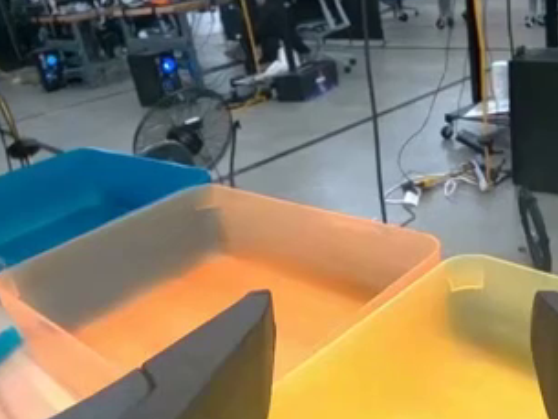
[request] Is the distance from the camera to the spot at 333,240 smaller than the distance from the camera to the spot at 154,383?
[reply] No
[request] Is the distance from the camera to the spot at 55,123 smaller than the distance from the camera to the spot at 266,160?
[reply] No
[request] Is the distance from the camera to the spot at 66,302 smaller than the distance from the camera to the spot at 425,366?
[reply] No
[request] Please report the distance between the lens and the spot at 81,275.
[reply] Roughly 46.6 centimeters
